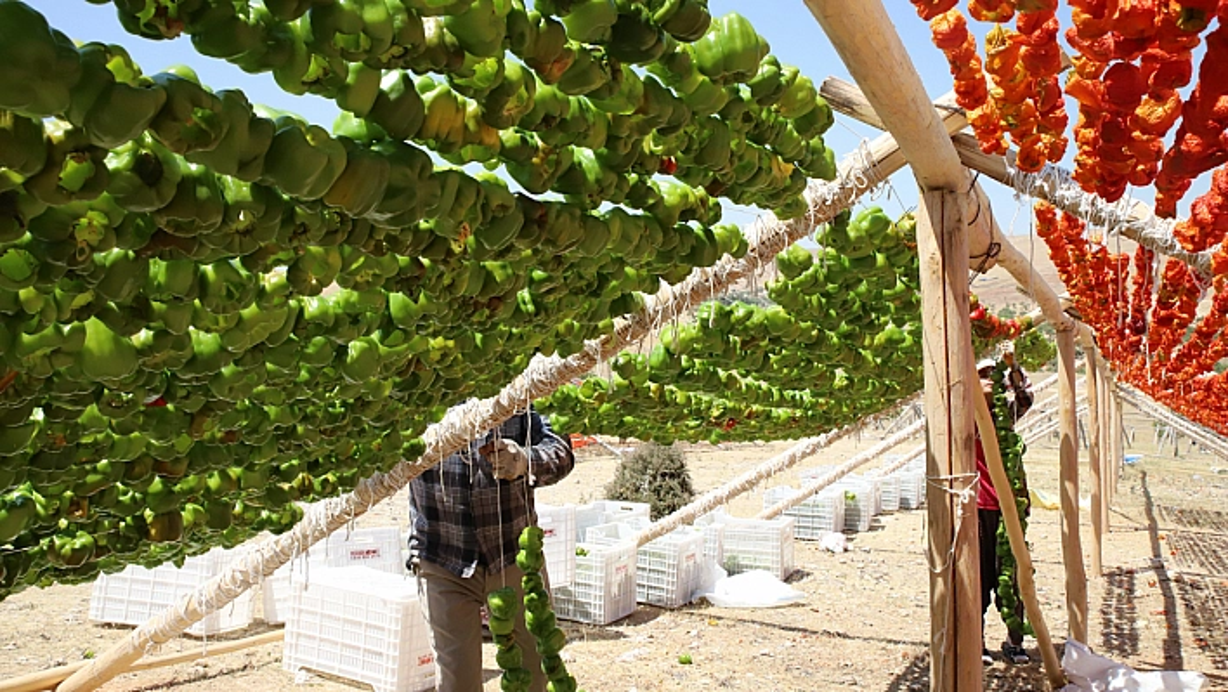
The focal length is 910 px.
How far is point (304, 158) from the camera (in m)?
1.271
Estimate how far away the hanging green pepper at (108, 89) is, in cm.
105.0
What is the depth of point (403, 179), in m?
1.466
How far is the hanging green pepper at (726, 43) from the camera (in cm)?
170.2
